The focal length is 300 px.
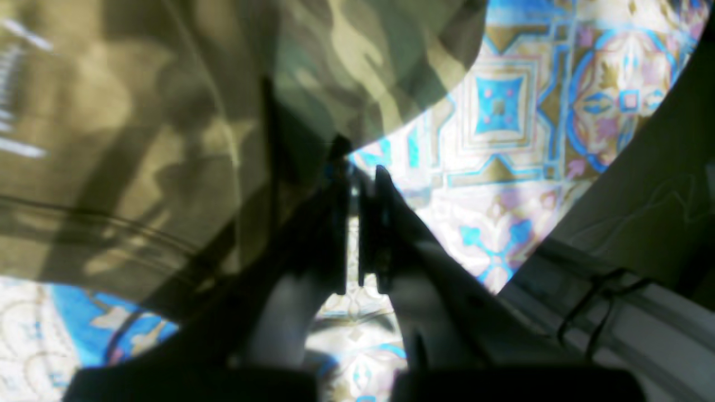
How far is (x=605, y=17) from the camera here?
16.9 cm

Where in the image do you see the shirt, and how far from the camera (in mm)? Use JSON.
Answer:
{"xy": [140, 140], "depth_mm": 119}

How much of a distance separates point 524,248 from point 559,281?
0.057m

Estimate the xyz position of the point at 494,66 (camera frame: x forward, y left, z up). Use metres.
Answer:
(0.158, -0.069, 0.073)

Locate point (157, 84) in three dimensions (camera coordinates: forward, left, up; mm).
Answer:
(118, 80, 47)

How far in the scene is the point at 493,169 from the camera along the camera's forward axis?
17.3 centimetres

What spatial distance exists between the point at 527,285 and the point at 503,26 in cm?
18.1

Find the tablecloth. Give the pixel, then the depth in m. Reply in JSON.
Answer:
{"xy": [502, 112], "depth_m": 0.166}

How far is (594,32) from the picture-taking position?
169 millimetres

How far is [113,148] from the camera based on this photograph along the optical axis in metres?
0.118

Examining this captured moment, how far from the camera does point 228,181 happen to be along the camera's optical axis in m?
0.126

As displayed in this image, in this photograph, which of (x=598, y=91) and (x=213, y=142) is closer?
(x=213, y=142)

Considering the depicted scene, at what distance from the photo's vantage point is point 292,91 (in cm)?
12.7

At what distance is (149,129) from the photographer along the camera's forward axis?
12.0cm

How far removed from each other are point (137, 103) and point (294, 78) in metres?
0.062

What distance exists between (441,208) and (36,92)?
179mm

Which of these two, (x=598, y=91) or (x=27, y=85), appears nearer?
(x=27, y=85)

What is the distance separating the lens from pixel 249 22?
4.68 inches
